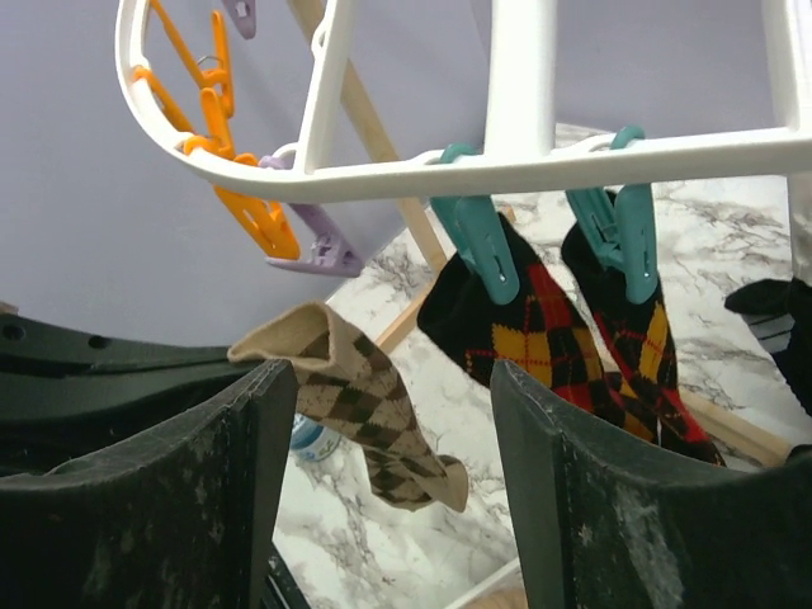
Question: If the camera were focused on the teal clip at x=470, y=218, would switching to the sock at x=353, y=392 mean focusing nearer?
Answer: No

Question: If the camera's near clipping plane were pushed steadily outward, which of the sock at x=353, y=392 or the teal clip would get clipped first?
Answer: The teal clip

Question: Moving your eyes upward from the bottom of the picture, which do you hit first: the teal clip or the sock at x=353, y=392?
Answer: The sock

